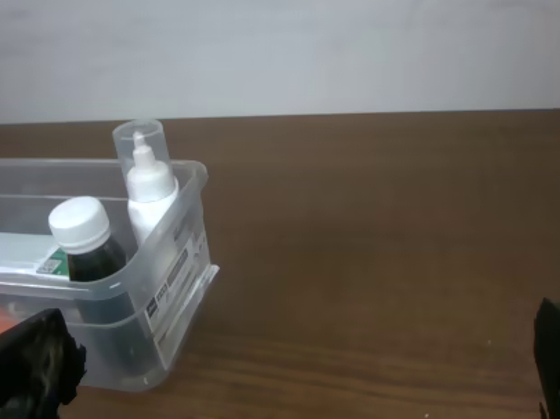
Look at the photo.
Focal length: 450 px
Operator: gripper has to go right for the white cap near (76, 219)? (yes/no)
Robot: no
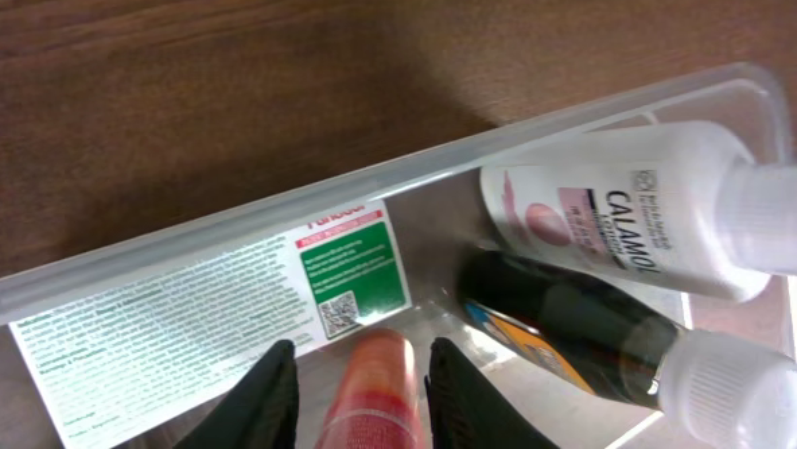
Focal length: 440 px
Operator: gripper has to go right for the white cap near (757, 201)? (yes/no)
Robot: yes
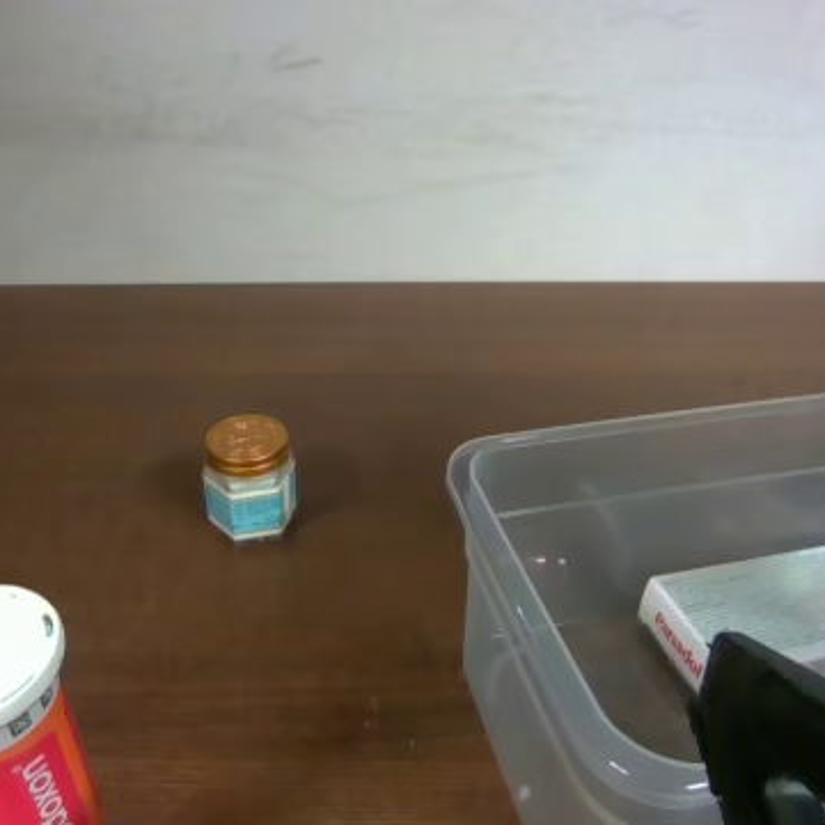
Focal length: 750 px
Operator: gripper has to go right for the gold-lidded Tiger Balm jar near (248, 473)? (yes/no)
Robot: no
